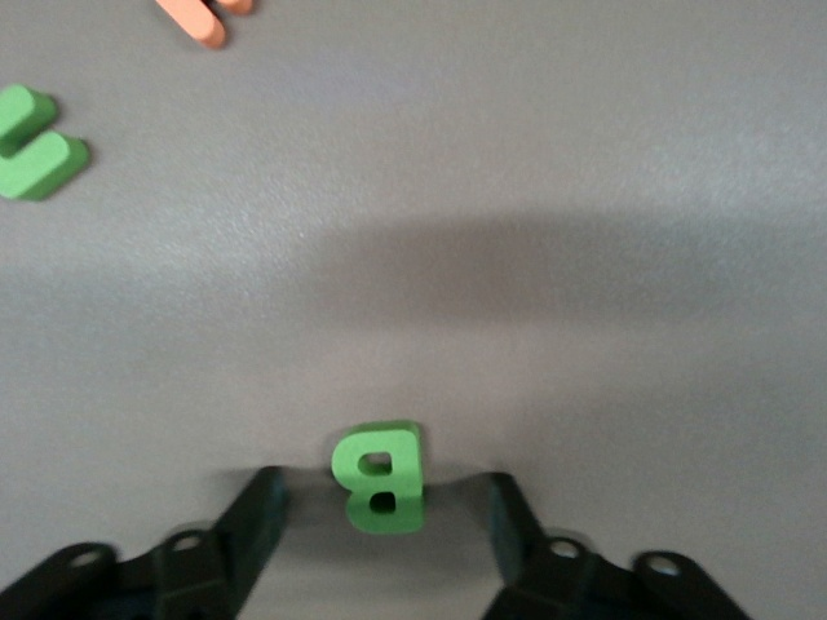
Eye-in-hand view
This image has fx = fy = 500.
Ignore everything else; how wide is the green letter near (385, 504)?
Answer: About 0.9 in.
